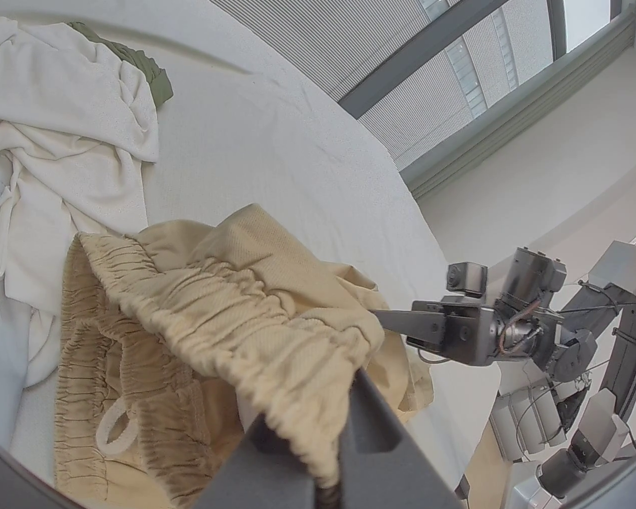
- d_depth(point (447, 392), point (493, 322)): 25.5 cm
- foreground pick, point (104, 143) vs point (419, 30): Point (104, 143)
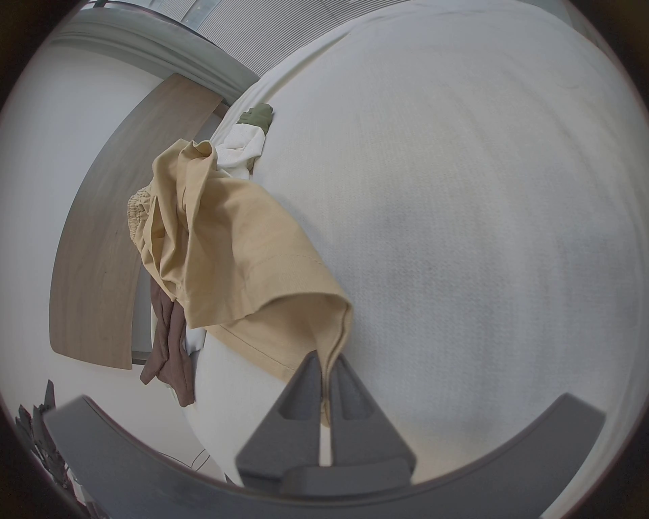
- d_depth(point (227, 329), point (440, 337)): 7.4 cm
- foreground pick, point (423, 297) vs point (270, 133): Point (423, 297)
